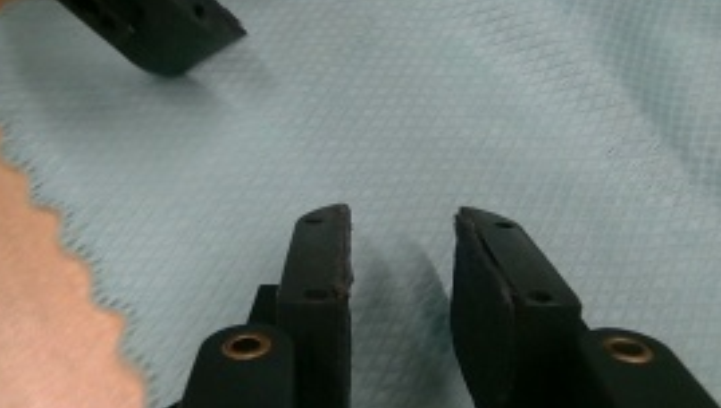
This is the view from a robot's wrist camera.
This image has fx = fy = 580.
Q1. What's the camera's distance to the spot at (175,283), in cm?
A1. 11.3

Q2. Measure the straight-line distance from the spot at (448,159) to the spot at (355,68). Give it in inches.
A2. 1.3

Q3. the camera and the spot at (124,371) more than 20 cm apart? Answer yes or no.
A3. No.

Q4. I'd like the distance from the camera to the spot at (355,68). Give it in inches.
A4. 5.6

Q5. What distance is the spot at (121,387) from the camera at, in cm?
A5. 10.3

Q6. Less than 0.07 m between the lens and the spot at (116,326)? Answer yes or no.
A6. No.

